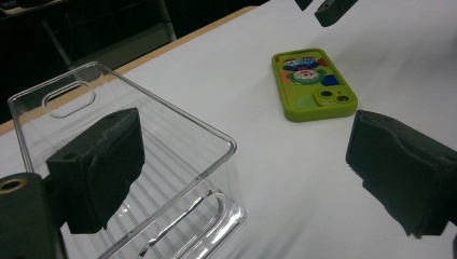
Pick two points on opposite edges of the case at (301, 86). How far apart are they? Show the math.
Actual span ≈ 7.8 cm
Endpoints: (278, 90), (344, 79)
Span in the image = sqrt((344 - 278)^2 + (90 - 79)^2) = 67 px
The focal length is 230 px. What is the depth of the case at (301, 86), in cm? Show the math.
Depth = focal length * actual span / span in the image = 230 * 7.8 / 67 = 26.8 cm
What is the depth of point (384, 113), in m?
0.237
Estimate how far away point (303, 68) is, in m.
0.312
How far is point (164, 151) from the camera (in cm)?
25.0
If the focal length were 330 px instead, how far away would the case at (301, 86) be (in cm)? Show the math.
Depth = focal length * actual span / span in the image = 330 * 7.8 / 67 = 38.4 cm
